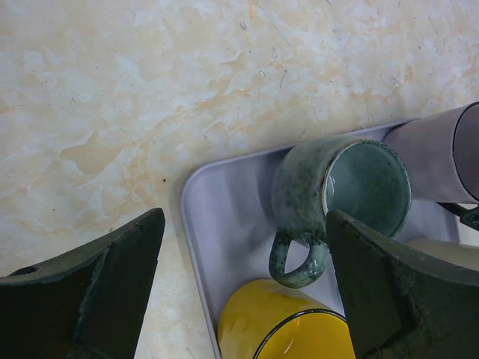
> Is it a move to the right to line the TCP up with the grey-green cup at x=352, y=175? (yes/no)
Yes
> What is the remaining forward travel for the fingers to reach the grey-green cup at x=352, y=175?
93 millimetres or so.
